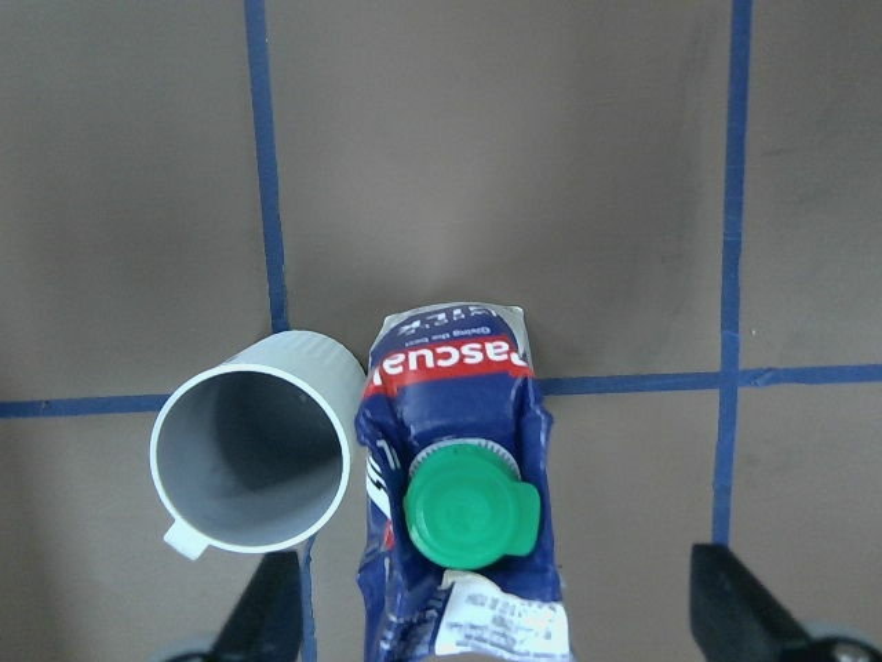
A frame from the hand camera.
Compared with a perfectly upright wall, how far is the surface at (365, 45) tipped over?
90°
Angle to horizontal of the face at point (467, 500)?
11°
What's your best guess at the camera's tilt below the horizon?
79°
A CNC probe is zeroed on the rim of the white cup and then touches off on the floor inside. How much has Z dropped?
9.6 centimetres
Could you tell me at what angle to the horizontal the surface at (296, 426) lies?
3°
